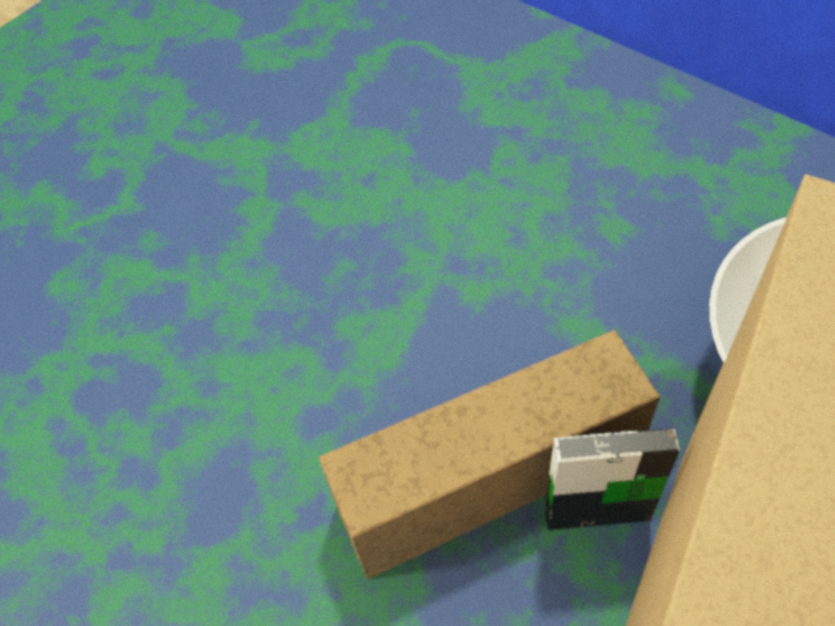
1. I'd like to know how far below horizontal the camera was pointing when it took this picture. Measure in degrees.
56°
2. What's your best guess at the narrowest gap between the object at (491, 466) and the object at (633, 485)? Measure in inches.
0.2 in
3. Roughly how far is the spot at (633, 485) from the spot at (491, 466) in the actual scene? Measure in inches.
2.3 in
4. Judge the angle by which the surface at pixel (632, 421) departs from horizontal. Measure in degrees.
90°
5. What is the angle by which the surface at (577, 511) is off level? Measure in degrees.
90°
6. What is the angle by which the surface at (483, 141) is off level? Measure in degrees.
0°
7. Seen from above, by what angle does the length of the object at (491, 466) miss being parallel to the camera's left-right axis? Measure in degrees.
24°
